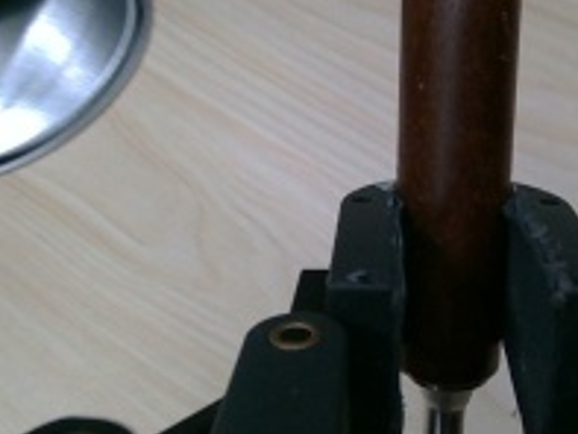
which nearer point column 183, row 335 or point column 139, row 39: point column 183, row 335
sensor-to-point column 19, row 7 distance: 12.0 inches
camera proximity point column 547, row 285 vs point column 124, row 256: point column 547, row 285
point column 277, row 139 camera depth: 9.8 inches
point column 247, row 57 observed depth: 10.7 inches
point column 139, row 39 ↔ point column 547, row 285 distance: 9.9 inches
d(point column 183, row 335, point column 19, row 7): 7.0 inches
